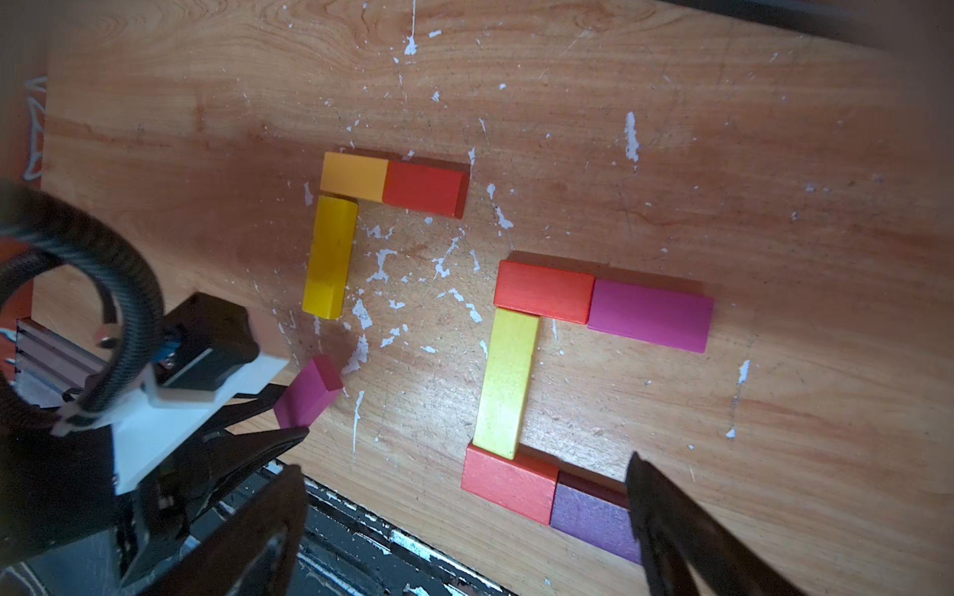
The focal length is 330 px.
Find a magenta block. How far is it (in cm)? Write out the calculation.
Location: (308, 392)
Opposite edges: (292, 382), (325, 408)
Apparent span = sqrt((325 - 292)**2 + (408 - 382)**2) = 42 px
Real span ~ 3.3 cm
Distance = focal length * real span / apparent span = 330 * 3.3 / 42 = 25.9 cm
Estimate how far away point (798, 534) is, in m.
0.176
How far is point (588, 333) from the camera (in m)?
0.213
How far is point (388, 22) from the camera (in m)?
0.263
